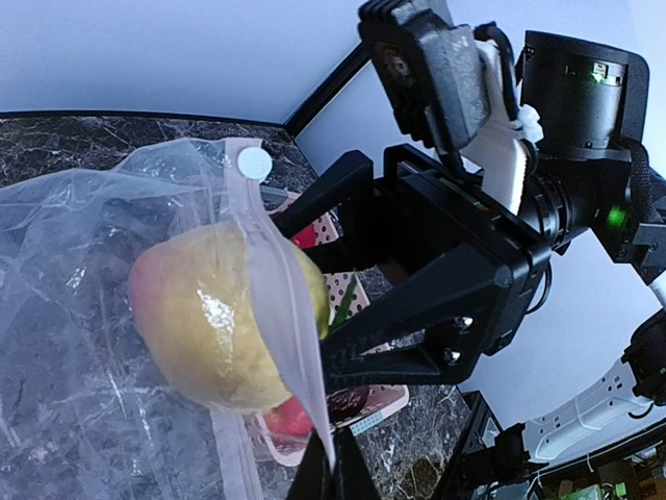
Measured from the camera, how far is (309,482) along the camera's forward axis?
0.210 feet

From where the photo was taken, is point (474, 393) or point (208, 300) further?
point (474, 393)

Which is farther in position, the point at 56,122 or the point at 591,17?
the point at 591,17

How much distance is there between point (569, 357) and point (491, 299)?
655 millimetres

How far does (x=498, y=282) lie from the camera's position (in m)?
0.106

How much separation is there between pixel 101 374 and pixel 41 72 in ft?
1.212

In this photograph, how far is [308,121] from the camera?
776 mm

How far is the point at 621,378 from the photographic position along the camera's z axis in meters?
0.302

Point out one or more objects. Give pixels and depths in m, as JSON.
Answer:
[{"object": "zipper", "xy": [273, 302], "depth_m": 0.108}]

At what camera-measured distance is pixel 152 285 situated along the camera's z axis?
11.8 centimetres

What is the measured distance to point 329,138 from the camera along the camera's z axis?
0.760 meters

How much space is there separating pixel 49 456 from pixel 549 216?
0.373 meters

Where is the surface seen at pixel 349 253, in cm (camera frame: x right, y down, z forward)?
(1.4, 0.1, 19.3)

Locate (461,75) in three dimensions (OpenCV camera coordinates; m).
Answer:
(0.042, -0.053, 0.094)

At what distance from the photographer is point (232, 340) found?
0.371 feet

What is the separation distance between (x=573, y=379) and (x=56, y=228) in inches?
34.06

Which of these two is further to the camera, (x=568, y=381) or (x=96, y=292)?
(x=568, y=381)

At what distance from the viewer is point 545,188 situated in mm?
157
